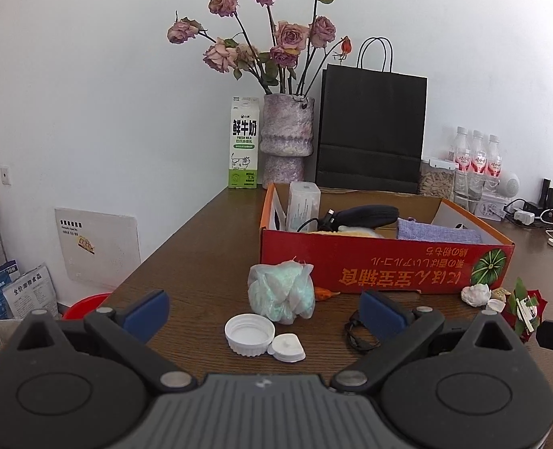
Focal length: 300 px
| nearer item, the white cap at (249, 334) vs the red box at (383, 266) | The white cap. |
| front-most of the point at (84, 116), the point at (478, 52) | The point at (478, 52). |
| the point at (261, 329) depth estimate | 24.4 centimetres. |
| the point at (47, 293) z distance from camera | 109.0 centimetres. |
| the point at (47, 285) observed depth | 110.0 centimetres. |
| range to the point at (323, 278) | 31.7 centimetres. |
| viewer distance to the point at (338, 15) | 66.7 centimetres. |
